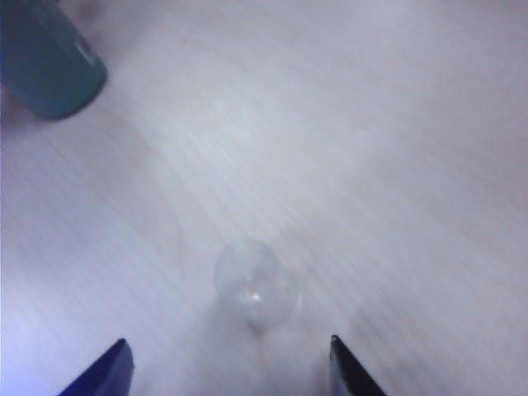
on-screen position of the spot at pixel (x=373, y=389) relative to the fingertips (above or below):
below
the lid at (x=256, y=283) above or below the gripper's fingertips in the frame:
above
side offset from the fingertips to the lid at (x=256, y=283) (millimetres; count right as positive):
+4
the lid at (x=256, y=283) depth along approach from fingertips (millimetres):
36
